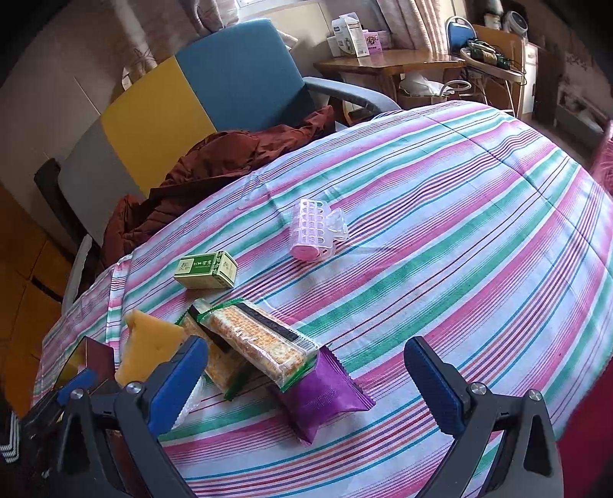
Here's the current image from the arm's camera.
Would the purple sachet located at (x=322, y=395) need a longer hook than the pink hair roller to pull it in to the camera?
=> no
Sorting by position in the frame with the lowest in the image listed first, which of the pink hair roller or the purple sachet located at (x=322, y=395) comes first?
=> the purple sachet
